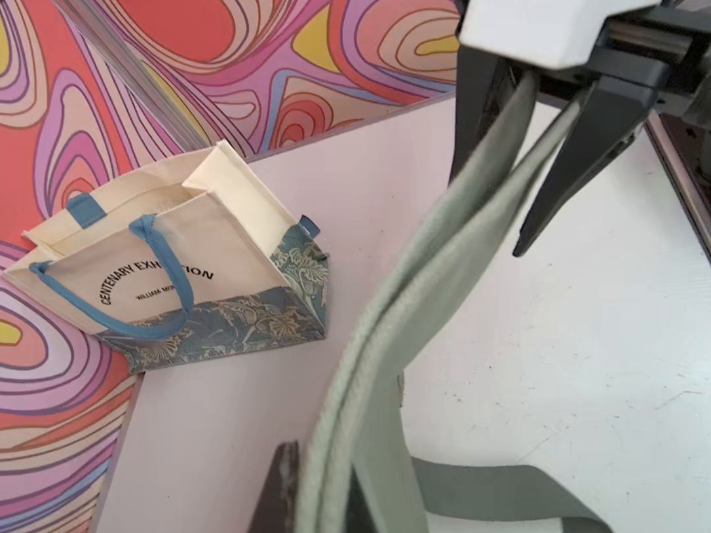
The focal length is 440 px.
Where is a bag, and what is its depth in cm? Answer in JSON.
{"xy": [176, 262], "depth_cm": 47.6}
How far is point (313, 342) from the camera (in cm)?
56.9
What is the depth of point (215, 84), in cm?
82.3
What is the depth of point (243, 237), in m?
0.465
